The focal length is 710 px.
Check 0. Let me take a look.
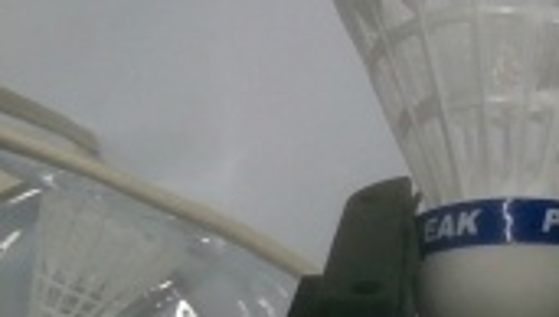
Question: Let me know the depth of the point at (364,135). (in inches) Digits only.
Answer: 15.2

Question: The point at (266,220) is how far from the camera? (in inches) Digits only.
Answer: 14.2

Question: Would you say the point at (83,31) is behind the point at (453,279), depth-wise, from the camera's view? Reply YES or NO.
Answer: YES

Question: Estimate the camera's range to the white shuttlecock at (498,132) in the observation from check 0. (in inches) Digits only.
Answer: 3.6

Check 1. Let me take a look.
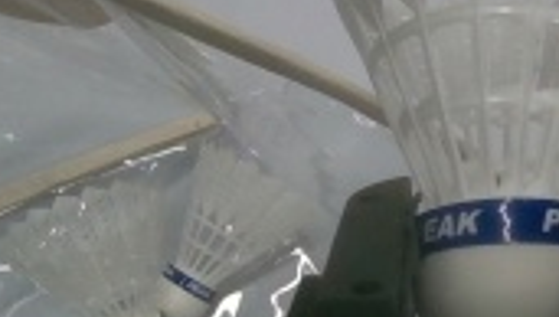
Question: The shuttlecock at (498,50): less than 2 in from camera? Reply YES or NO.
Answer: NO

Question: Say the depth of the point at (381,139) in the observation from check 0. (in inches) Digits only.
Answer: 15.2

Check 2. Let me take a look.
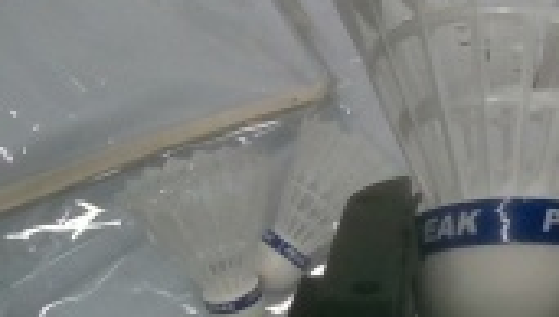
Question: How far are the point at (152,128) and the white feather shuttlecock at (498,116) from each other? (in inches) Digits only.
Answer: 11.8

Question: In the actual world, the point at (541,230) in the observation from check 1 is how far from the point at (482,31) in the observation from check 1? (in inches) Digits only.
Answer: 1.1

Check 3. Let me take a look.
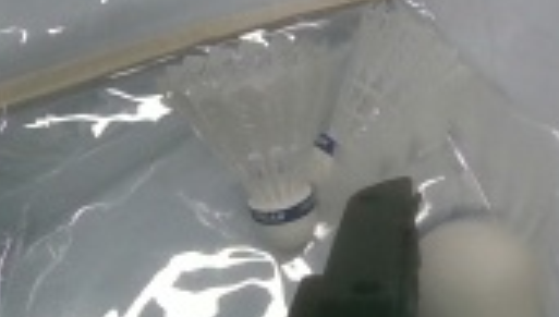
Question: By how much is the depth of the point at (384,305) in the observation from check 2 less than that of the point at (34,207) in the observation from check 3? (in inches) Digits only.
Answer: 9.0

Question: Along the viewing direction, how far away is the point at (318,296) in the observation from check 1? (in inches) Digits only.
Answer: 3.0

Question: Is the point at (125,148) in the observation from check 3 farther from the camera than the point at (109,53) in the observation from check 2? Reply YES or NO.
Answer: NO

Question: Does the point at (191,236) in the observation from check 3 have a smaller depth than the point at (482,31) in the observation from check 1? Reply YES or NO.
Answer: NO

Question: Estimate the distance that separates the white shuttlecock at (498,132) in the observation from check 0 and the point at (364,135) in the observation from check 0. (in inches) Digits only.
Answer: 11.7

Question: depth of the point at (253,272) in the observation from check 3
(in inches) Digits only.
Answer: 11.8

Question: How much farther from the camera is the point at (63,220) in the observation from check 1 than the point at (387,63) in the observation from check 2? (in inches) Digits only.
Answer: 9.0

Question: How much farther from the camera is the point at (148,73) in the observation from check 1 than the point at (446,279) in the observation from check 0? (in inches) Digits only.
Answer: 11.9

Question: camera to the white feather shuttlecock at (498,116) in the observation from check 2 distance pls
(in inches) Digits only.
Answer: 3.6

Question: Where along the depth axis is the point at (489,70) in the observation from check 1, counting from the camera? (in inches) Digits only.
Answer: 3.6

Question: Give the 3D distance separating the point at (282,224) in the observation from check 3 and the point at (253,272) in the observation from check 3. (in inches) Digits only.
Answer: 1.1

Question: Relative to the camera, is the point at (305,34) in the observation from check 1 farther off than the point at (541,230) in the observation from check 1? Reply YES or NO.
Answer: YES

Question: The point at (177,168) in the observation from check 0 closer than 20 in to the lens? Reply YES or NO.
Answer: YES

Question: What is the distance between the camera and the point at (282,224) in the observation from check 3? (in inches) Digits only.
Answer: 11.2

